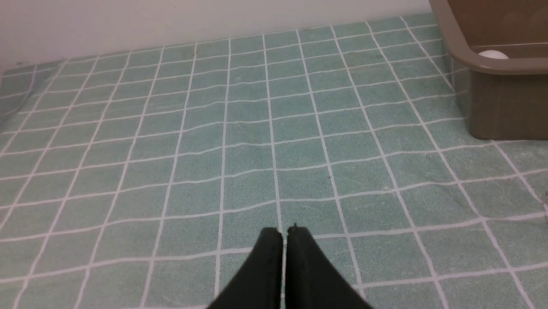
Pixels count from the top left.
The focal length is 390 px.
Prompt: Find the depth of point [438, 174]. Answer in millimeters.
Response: roughly 322 millimeters

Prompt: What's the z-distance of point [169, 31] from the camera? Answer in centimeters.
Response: roughly 53.7 centimeters

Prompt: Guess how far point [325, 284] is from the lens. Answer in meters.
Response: roughly 0.082 meters

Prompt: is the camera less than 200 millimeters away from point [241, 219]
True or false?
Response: false

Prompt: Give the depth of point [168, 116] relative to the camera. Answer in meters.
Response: roughly 0.415 meters

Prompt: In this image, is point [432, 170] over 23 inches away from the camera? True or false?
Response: false

